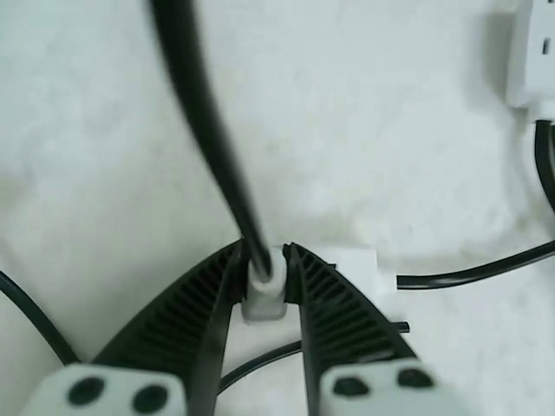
The small white plug seen at [262, 294] vs the white block seen at [357, 263]: is the first one farther from the camera? Reply YES or NO.
Answer:
NO
Camera distance of the spot at [459, 195] in m? Digits only.
Answer:
0.152
distance from camera to the spot at [387, 269] in m? Digits only.
Answer:
0.147
What depth would a depth sensor at the camera report for the spot at [542, 224] in m? Digits only.
Answer:
0.149
how far apart the small white plug seen at [262, 294] and the white block seen at [357, 263]
(in m) Digits only.
Answer:
0.041
For the log: distance between the spot at [418, 339] and the spot at [542, 224] in m? Digits only.
Answer:
0.065
Camera distance of the spot at [527, 202] in m? Digits only.
Answer:
0.151
i need the depth for the spot at [395, 201]
(in m) Digits only.
Answer:
0.152
